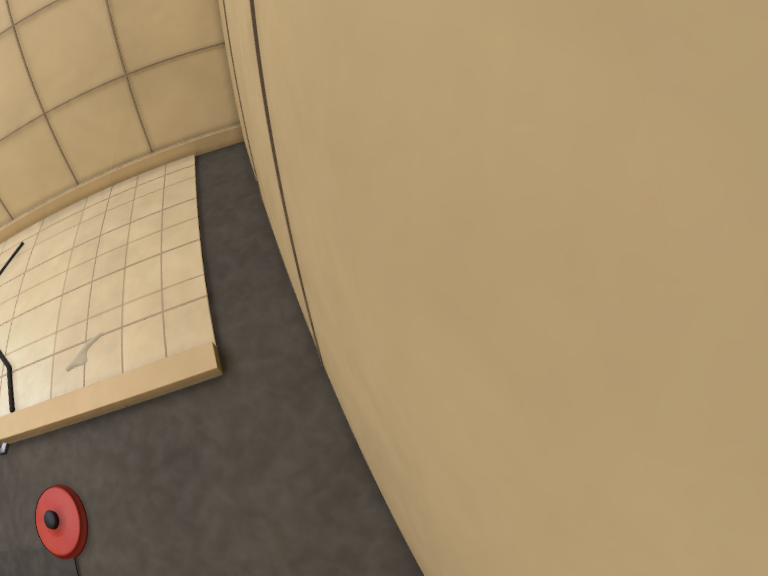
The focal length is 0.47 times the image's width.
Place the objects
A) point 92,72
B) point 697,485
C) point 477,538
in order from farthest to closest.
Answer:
point 92,72 > point 477,538 > point 697,485

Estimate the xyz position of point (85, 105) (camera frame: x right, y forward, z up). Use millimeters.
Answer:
(-1282, 1016, 784)

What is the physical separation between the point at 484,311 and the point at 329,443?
2.456 ft

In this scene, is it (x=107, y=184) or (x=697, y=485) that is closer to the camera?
(x=697, y=485)

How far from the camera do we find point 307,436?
0.744 m

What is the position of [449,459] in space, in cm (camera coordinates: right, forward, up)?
(3.0, 15.1, -8.0)

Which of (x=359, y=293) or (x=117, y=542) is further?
(x=117, y=542)

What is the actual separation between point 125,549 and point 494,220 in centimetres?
98.5

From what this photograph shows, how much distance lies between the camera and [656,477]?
0.043 m

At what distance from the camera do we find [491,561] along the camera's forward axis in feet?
0.460

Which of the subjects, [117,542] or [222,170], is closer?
[117,542]

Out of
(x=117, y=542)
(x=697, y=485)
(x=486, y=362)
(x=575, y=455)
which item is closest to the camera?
(x=697, y=485)

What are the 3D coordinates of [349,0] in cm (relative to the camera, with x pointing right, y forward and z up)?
(-1.1, 9.0, 9.3)

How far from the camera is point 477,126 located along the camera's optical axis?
6.4 centimetres

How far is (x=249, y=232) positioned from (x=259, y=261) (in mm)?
149

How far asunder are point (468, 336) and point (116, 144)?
5.945 feet

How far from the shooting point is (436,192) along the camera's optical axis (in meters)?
0.088

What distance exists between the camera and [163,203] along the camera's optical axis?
122.3cm

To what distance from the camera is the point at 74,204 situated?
49.47 inches

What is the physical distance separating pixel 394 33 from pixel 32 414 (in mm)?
1241

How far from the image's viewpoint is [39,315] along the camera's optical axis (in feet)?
2.852

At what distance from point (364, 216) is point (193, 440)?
0.815m

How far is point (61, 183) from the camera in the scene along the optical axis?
1.177m
